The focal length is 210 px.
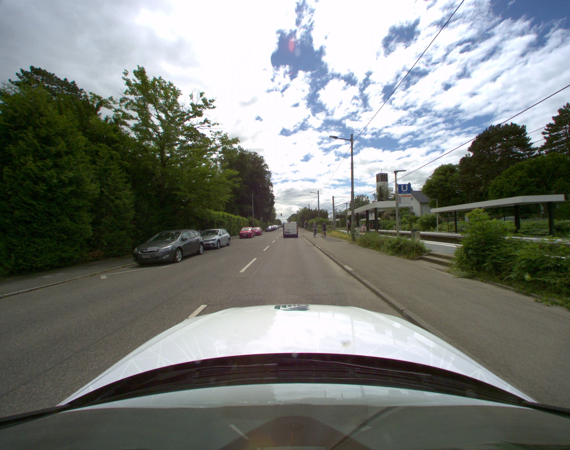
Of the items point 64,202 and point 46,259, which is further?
point 64,202

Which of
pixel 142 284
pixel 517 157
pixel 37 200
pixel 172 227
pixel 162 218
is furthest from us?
pixel 517 157

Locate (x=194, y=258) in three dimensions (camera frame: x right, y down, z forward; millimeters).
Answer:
(-4954, 1779, 11182)

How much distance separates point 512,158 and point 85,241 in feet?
177

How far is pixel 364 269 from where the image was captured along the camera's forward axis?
22.3ft

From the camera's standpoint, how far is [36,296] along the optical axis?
5.37 m

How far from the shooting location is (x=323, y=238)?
22.3 meters

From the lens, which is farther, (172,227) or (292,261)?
(172,227)

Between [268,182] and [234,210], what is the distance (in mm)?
15993

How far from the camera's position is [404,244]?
9.44 m

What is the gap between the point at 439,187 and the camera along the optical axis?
44.2 metres

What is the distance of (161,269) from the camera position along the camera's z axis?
828 centimetres

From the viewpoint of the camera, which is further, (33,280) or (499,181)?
(499,181)

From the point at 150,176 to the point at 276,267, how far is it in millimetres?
16176

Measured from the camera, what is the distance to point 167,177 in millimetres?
14968

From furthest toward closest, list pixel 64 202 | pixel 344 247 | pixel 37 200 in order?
pixel 344 247 > pixel 64 202 > pixel 37 200

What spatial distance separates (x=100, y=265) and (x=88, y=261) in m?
1.09

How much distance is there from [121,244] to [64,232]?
3180 millimetres

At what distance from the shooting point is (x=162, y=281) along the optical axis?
624cm

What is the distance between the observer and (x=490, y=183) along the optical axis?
32.6m

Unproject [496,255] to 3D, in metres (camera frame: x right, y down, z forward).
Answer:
(5.07, 0.78, 5.21)

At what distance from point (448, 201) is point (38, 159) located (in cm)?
5469

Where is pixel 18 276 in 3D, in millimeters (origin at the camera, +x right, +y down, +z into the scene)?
(-9444, 1816, 7444)
